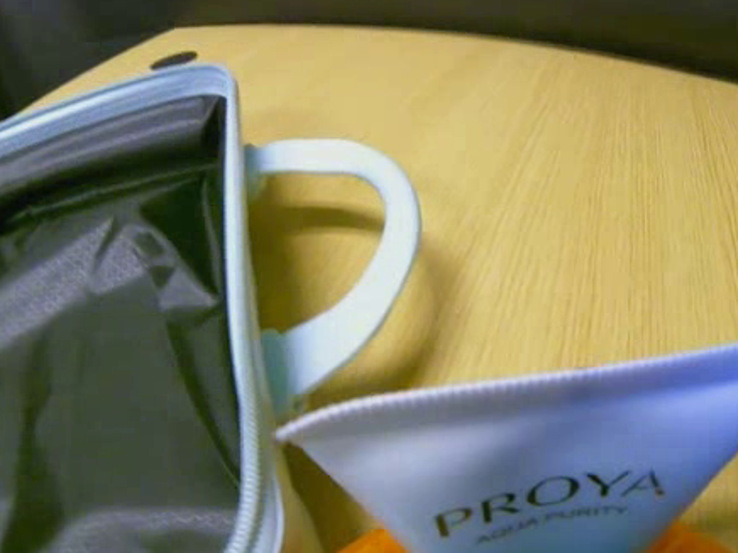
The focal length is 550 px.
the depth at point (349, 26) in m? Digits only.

0.572

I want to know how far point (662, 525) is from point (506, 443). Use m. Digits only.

0.040

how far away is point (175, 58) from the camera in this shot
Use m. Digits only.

0.569

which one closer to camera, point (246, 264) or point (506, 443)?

point (506, 443)

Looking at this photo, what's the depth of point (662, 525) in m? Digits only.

0.071

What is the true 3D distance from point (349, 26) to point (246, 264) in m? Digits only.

0.515

